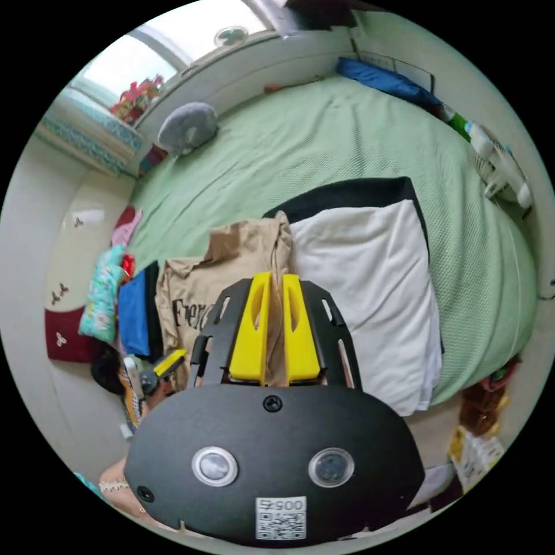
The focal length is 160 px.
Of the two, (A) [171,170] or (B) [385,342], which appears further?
(A) [171,170]

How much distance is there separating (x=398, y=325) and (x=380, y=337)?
0.04 metres

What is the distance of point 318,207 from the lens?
0.857 ft

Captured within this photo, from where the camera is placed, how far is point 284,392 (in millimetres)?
48

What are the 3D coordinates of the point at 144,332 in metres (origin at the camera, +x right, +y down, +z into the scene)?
(-0.535, 0.205, 0.489)

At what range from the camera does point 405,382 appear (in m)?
0.17

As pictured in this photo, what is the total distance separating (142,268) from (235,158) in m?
0.75

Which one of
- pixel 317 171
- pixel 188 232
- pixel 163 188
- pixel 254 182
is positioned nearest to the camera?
pixel 317 171

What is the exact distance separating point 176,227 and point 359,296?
74.9 centimetres

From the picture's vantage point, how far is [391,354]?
0.650 ft

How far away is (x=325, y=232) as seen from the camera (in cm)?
23.9

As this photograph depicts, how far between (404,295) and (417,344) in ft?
0.27

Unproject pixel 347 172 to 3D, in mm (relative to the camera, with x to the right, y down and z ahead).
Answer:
(189, -297, 364)

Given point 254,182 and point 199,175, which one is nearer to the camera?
point 254,182

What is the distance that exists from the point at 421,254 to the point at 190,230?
695 millimetres

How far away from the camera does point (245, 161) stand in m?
0.54

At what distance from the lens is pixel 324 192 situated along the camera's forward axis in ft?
0.84

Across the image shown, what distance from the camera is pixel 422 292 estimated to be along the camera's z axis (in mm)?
188

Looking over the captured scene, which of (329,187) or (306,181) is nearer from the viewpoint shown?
(329,187)

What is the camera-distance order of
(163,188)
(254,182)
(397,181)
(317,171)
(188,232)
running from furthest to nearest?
(163,188) → (188,232) → (254,182) → (317,171) → (397,181)

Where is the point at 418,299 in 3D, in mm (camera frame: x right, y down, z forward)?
(214, 28, 191)

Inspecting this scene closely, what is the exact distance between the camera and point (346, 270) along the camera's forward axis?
229mm

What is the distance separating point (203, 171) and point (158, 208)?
1.246 ft
